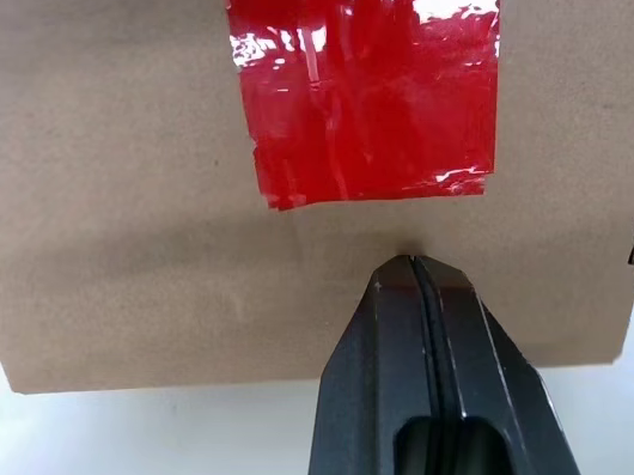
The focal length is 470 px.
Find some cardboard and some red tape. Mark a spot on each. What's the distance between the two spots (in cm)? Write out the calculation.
Cardboard: pixel (150, 268), depth ~ 9.2 cm
Red tape: pixel (365, 53), depth ~ 7.1 cm
Offset in the image plane ~ 5.5 cm
Depth offset = 9.2 - 7.1 = 2.1 cm
Distance = sqrt(offset in the image plane**2 + depth offset**2) = sqrt(5.5**2 + 2.1**2) = 5.9 cm
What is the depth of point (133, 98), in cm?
7.9
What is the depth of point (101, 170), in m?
0.085
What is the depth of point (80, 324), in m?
0.097
